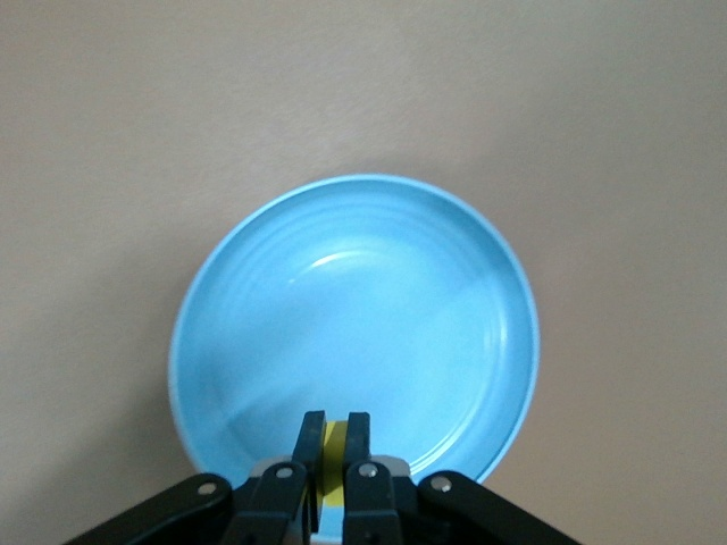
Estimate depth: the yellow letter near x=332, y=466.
Roughly 0.137m.
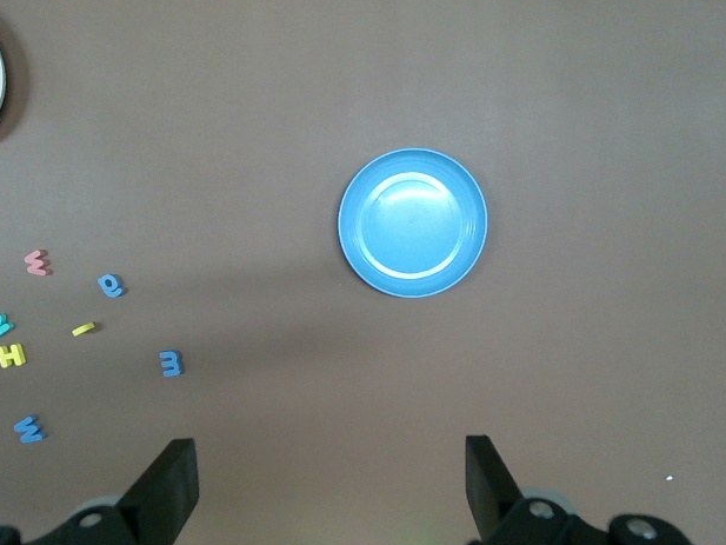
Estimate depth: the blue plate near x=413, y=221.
Roughly 0.621m.
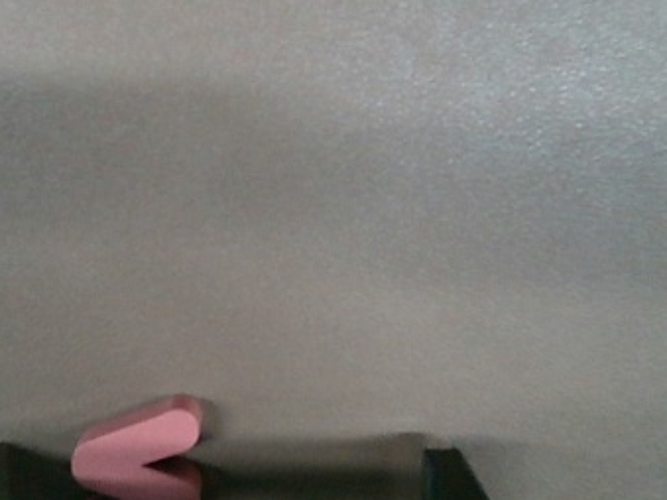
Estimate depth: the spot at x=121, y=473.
Roughly 0.143m.
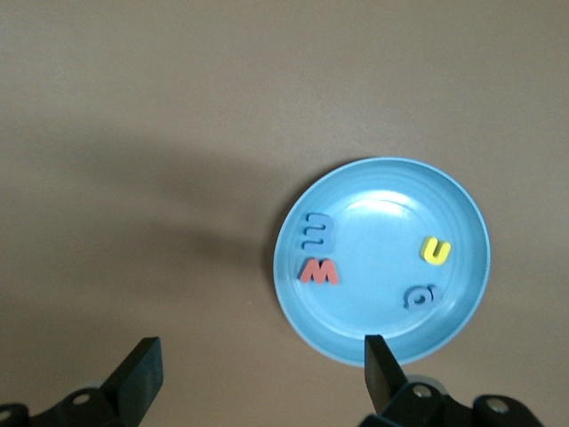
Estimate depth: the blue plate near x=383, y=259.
Roughly 0.325m.
